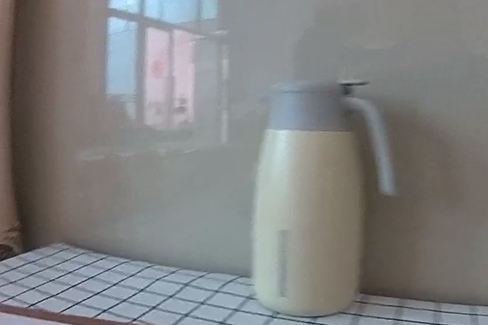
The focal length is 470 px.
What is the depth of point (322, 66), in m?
0.587
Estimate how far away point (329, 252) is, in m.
0.522
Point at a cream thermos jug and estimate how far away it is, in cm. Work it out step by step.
Pixel: (310, 191)
Opposite edges: (315, 314), (332, 83)
Size in the image = sqrt((332 - 315)^2 + (314 - 83)^2) = 232 px
Physical size ≈ 26.5 cm
Distance = focal length * physical size / size in the image = 470 * 26.5 / 232 = 53.7 cm
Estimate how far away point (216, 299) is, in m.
0.588
